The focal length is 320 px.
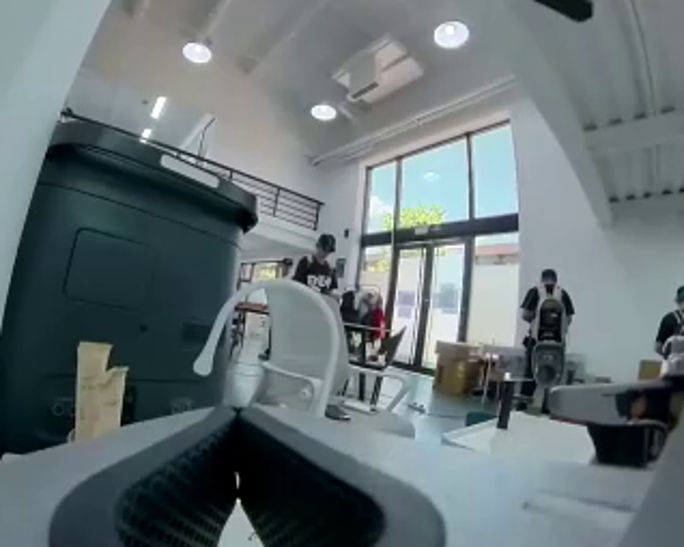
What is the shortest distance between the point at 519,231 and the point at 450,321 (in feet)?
5.854

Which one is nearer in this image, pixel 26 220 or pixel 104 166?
pixel 26 220

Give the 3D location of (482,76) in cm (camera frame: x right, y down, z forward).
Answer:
(238.1, -297.5, 473.6)

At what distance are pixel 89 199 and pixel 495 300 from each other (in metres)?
5.503

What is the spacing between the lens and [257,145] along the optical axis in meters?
5.959

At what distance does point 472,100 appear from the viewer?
4985 millimetres

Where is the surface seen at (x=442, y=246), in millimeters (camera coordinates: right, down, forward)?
(1734, -446, 5813)

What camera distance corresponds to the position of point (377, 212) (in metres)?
6.674

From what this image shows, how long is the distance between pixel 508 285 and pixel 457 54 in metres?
3.656

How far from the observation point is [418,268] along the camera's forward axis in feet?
19.749

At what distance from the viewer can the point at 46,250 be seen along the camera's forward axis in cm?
36.8

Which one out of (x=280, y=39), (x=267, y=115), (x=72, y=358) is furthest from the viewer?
(x=267, y=115)

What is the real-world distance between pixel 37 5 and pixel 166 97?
5.882 meters

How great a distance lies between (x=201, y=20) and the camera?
13.361 ft

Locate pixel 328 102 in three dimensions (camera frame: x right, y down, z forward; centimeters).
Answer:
(-13.2, -331.8, 596.2)

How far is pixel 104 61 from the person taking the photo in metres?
3.671

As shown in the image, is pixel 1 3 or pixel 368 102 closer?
pixel 1 3

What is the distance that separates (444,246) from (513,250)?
1.148 metres

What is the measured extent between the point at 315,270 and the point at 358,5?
400.7cm

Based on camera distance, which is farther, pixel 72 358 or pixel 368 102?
pixel 368 102

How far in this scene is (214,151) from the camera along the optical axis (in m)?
5.409

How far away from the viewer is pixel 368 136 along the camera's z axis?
6.130 m

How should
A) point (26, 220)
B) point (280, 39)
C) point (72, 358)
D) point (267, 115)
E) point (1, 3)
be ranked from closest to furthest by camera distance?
1. point (1, 3)
2. point (26, 220)
3. point (72, 358)
4. point (280, 39)
5. point (267, 115)
